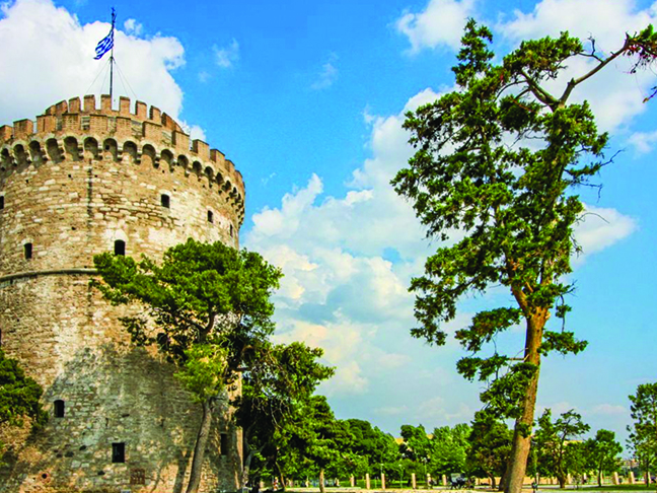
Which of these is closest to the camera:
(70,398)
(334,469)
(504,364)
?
(504,364)

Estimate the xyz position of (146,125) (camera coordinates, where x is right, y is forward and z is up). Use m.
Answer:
(-8.58, 34.17, 5.73)

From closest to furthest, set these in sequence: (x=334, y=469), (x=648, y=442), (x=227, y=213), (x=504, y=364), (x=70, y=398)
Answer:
(x=504, y=364) → (x=648, y=442) → (x=70, y=398) → (x=227, y=213) → (x=334, y=469)

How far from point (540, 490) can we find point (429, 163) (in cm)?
3188

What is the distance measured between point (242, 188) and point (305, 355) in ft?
43.0

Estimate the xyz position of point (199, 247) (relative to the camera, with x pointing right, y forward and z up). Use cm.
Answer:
(-537, 3016, -2)

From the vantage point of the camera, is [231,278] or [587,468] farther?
[587,468]

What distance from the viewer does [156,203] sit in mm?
33783

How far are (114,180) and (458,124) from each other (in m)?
21.8

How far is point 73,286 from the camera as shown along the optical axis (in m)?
31.9

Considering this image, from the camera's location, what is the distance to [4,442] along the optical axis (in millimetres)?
30593

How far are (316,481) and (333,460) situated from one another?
1593 inches

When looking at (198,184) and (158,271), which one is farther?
(198,184)

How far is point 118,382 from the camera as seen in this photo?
31.2 metres

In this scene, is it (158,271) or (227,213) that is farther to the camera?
(227,213)

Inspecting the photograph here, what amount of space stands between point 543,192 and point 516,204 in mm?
602

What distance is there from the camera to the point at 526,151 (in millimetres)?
14903

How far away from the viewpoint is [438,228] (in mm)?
14981

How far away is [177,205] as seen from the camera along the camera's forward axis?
34.6 meters

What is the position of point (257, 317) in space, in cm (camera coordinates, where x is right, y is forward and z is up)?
(-301, 3054, -297)

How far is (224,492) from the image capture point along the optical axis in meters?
33.3

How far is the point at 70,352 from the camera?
102 feet

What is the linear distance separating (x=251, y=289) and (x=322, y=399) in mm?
17846
